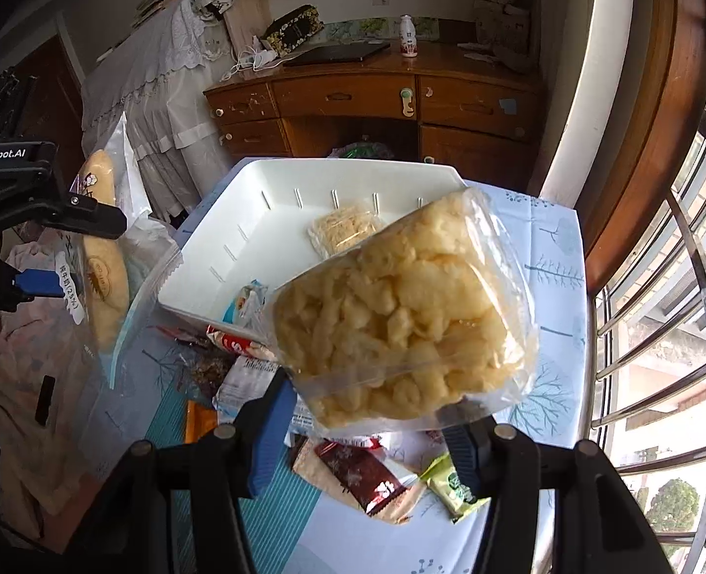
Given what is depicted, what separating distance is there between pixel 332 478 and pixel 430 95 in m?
0.831

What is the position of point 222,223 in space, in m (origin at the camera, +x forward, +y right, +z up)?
(0.355, -0.168, 0.082)

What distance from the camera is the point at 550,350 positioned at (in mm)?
262

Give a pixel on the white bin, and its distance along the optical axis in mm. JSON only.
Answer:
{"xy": [245, 246], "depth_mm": 405}

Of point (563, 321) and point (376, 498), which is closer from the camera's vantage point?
point (376, 498)

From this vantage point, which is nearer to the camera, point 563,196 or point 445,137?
point 563,196

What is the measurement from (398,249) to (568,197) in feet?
2.233

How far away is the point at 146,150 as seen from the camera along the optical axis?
109.2 centimetres

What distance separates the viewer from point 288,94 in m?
0.807

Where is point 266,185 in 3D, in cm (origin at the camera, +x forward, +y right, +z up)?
(41.2, -12.7, 14.9)

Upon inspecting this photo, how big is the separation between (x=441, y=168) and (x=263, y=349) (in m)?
0.267

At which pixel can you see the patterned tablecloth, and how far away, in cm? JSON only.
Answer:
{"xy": [555, 251], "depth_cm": 32.6}

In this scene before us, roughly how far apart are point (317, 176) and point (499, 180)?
2.149 feet

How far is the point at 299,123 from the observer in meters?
0.992

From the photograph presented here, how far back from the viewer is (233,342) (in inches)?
10.02

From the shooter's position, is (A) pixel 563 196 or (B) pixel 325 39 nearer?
(A) pixel 563 196

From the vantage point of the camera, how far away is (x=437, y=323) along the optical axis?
0.068 metres

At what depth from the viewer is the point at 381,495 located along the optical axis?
189 millimetres

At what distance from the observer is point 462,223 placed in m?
0.067
